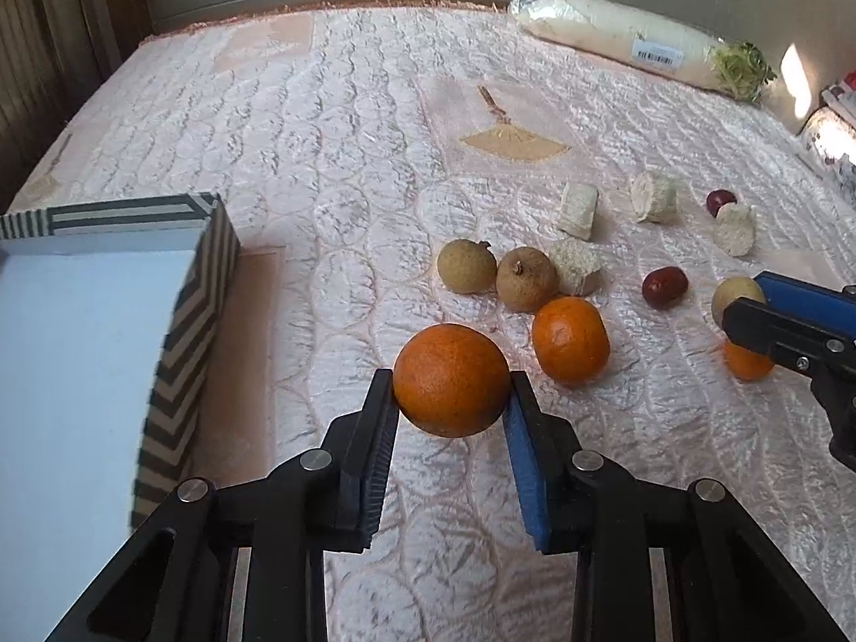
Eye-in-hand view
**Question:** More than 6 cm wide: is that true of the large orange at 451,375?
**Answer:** No

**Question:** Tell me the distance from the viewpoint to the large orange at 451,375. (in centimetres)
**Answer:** 10.1 cm

